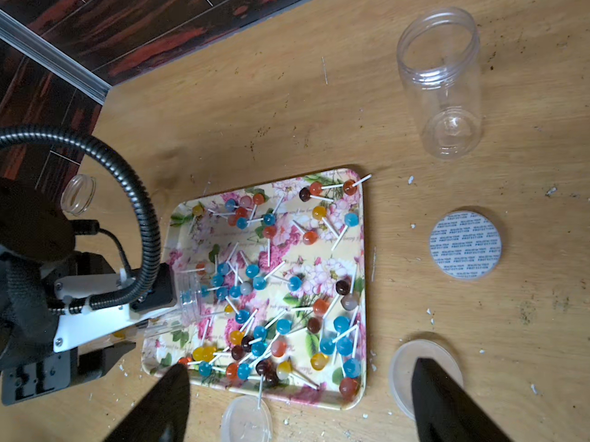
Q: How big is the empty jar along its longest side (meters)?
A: 0.118 metres
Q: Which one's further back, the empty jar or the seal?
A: the seal
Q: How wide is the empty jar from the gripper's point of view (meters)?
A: 0.056 metres
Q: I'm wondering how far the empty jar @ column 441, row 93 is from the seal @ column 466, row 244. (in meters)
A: 0.116 metres
